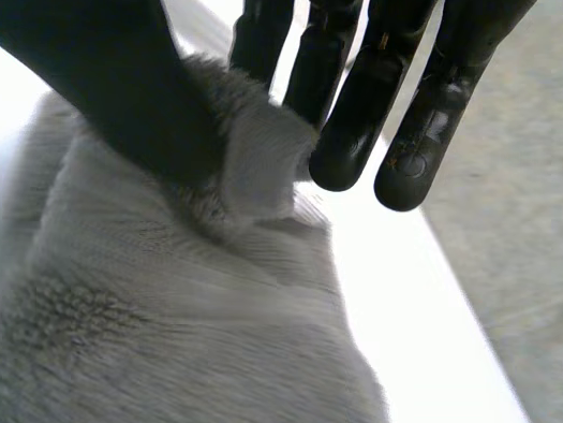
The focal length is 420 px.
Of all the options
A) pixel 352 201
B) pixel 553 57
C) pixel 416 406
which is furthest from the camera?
pixel 553 57

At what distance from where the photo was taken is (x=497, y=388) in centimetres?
51.7

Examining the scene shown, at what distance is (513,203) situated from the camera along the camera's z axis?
626 mm

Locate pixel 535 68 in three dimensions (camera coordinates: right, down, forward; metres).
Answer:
(0.396, -0.223, 0.655)

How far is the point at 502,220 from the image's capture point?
63.0cm

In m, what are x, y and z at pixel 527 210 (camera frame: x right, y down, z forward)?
(0.354, -0.001, 0.613)

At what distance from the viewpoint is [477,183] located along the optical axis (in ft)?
2.188

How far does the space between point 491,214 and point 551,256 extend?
0.098 meters

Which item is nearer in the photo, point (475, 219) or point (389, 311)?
point (389, 311)

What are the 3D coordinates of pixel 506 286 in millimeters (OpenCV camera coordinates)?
(319, 106, 605)

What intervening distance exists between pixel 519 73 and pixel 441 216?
0.257m

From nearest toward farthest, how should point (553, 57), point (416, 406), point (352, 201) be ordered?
point (416, 406) → point (352, 201) → point (553, 57)

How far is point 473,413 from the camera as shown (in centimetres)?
40.9

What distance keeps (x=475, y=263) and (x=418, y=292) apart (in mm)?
212

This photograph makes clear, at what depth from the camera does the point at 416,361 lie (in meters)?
0.372

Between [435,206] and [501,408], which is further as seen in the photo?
[435,206]

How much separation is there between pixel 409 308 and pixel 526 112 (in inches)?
16.27

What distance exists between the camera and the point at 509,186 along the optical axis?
25.03 inches

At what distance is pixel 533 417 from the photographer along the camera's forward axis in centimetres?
54.7

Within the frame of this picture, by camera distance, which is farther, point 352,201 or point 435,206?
point 435,206

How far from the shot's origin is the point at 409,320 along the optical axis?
0.411 m

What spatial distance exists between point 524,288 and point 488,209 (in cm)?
12.4

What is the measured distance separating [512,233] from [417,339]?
311 mm
